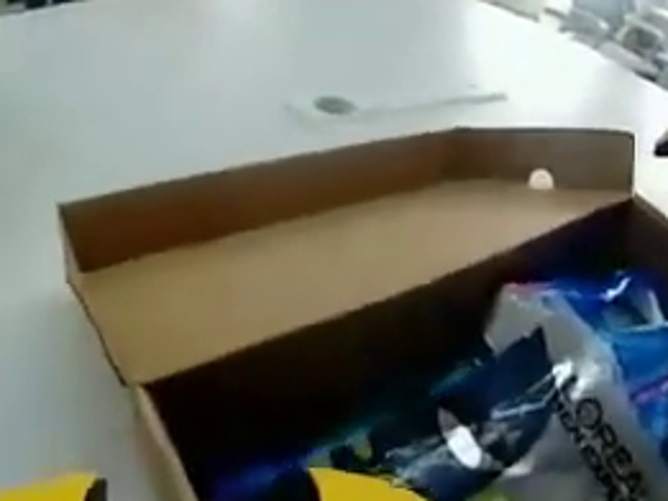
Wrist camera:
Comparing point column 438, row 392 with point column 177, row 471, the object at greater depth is point column 438, row 392.
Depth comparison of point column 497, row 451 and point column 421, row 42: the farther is point column 421, row 42.
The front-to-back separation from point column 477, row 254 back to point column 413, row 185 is 16 cm.
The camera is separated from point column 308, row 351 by 18 cm.
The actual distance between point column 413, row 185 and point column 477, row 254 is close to 17 cm.
